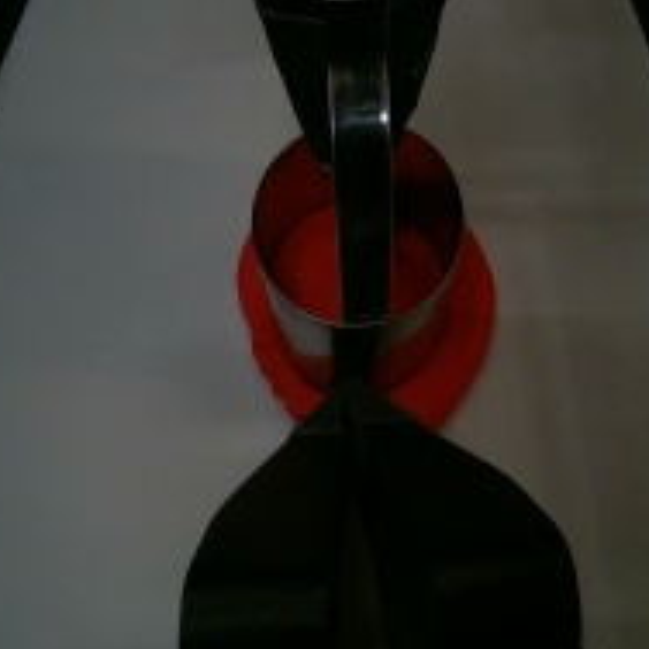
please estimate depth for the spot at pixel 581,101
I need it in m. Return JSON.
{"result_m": 0.194}
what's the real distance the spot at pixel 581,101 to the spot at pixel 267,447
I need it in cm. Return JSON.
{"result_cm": 14.7}
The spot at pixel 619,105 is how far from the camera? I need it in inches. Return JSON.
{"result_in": 7.6}
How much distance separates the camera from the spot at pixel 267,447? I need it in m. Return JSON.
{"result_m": 0.146}
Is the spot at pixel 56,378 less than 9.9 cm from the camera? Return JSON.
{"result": false}
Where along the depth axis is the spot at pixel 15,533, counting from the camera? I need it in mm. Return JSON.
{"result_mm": 141}
